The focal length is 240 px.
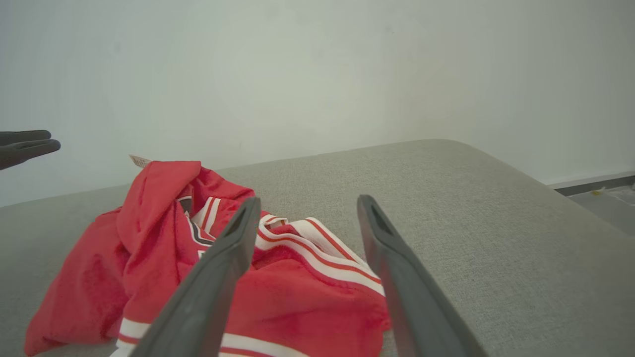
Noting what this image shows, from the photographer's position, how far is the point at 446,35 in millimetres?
534

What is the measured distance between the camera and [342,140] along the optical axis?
63.2 cm

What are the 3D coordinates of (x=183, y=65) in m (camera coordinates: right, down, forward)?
(-0.295, -0.291, 0.519)

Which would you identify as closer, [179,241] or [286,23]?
[179,241]

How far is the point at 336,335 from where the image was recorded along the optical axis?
0.534 feet

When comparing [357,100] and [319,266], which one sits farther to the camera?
[357,100]

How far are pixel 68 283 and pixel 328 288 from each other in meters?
0.201

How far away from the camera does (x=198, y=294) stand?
0.211 feet

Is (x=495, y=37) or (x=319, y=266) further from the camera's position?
(x=495, y=37)

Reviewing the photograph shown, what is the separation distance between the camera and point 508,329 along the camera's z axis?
167mm

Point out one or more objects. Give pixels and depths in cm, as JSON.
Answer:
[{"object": "garment", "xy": [297, 277], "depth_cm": 17.4}]

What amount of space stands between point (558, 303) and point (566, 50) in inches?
28.99

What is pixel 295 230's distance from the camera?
0.696ft

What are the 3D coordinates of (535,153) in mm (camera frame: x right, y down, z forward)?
(641, -132, 696)

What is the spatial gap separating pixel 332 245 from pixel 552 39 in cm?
77.8

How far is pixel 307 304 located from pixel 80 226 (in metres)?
0.361

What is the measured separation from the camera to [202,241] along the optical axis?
0.611 ft

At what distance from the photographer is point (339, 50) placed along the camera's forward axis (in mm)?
532
